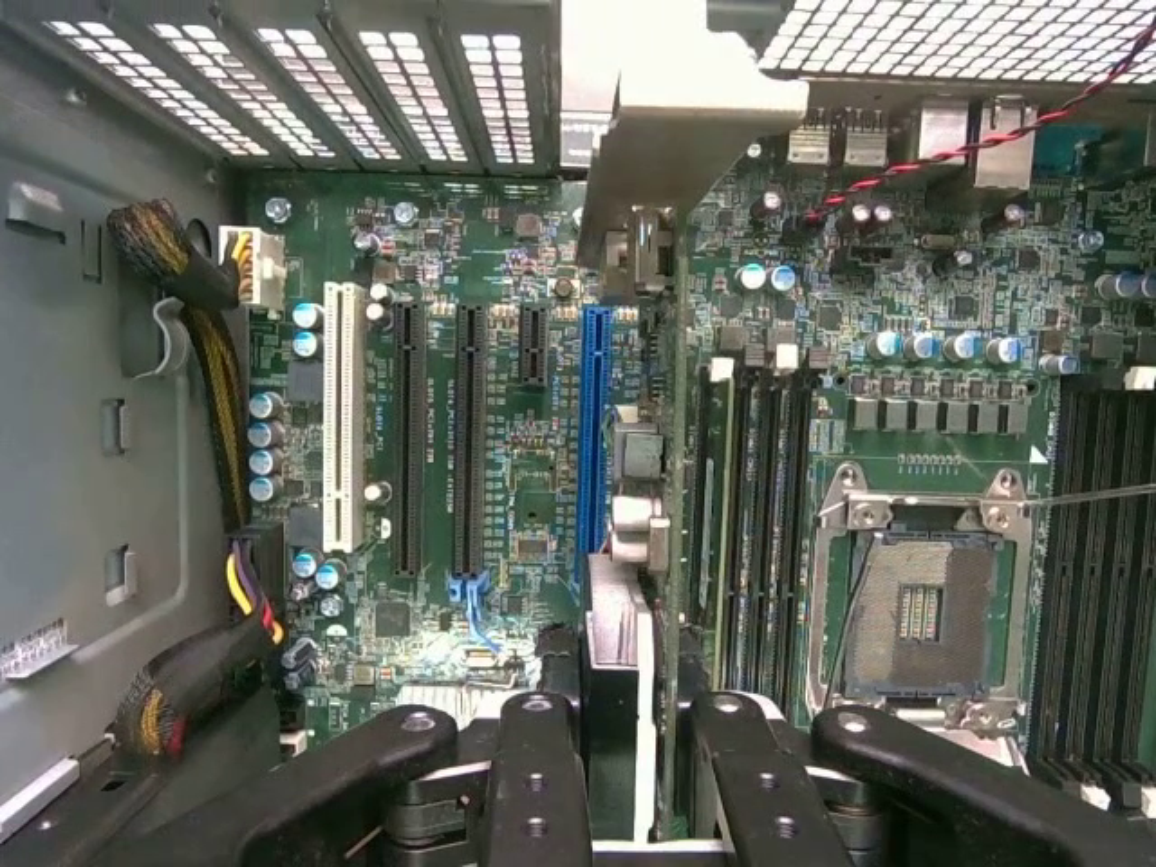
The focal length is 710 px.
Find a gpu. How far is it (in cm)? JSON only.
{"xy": [615, 642], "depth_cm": 12.3}
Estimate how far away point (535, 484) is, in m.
0.240
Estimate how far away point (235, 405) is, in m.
0.226
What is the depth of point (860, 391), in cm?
23.9
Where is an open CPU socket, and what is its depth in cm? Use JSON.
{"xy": [918, 615], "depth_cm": 24.6}
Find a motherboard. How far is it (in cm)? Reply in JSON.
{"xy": [506, 542], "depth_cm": 24.1}
